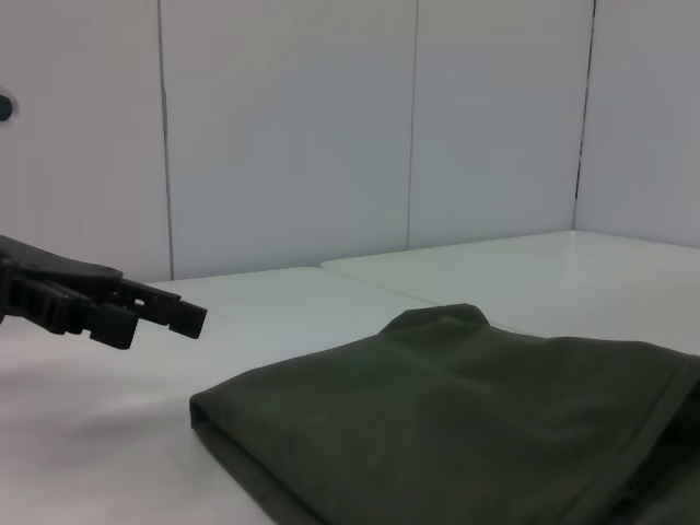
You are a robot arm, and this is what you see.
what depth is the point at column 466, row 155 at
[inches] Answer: 43.4 in
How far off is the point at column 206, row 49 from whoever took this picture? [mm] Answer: 810 mm
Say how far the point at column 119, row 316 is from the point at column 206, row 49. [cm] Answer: 49.8 cm
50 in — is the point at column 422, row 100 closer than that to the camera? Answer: yes
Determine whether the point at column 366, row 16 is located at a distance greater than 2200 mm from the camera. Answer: no
